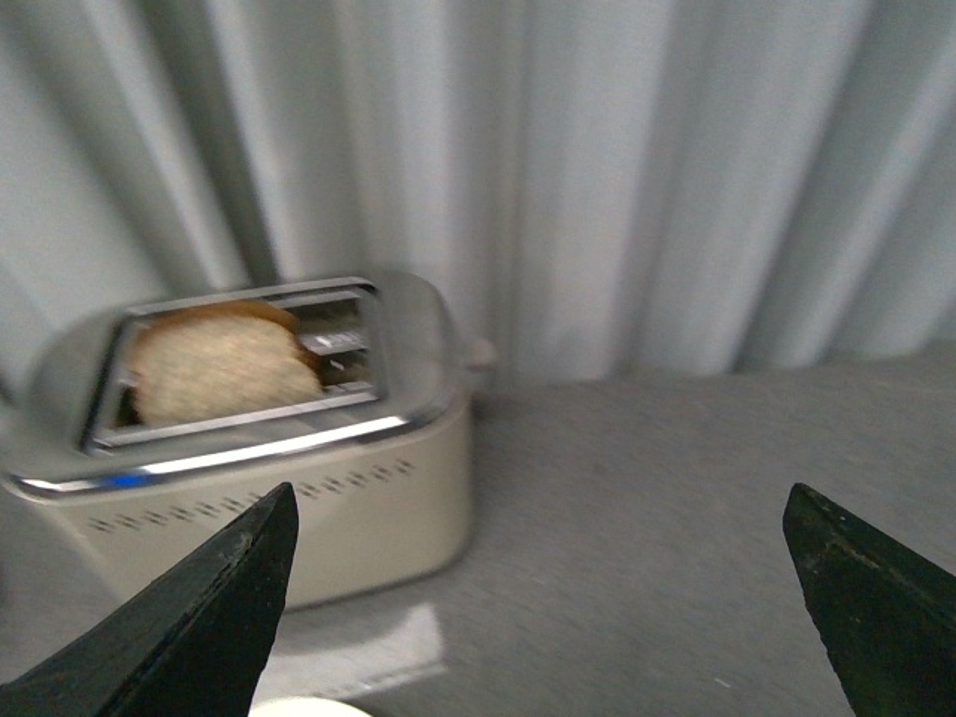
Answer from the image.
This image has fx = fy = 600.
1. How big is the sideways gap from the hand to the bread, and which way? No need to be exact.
Left by 15 cm.
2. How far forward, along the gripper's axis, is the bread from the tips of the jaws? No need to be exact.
21 cm.
